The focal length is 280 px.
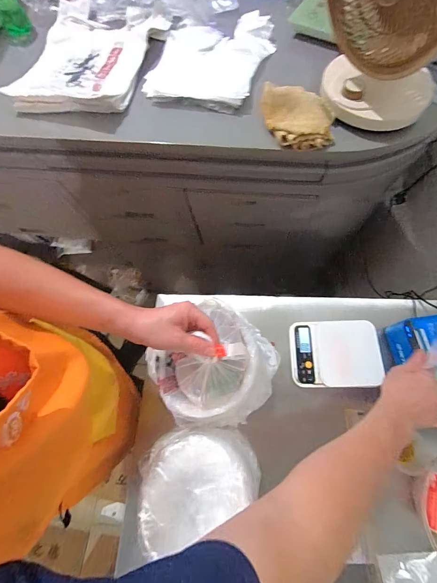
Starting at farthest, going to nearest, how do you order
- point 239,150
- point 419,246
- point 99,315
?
1. point 419,246
2. point 239,150
3. point 99,315

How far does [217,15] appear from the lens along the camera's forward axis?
0.590 meters

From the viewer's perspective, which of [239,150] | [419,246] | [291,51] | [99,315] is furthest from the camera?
[419,246]

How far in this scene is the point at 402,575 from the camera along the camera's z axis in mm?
491

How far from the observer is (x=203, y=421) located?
22.32 inches

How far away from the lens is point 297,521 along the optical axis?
0.299 m

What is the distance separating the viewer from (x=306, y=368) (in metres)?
0.608

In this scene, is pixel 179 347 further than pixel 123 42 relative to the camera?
No

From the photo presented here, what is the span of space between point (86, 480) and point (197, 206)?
22.81 inches

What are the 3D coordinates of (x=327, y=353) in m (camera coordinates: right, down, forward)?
(0.235, 0.124, 0.600)

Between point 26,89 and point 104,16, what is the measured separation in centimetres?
29.9

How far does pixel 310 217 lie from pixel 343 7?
39.2 cm

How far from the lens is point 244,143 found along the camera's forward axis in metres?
0.474

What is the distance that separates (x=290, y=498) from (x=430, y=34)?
1.871 feet

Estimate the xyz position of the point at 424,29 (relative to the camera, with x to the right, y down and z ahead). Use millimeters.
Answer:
(263, -335, 293)

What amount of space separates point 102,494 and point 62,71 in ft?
4.641

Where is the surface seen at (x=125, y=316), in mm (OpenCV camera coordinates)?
(-128, 29, 419)

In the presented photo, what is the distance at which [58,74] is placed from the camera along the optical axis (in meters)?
0.556

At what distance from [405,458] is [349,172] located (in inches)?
21.77

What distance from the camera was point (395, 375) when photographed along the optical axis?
0.478 m

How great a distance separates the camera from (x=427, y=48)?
0.303m

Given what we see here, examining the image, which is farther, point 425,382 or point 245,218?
point 245,218

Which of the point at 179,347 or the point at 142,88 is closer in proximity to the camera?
the point at 179,347
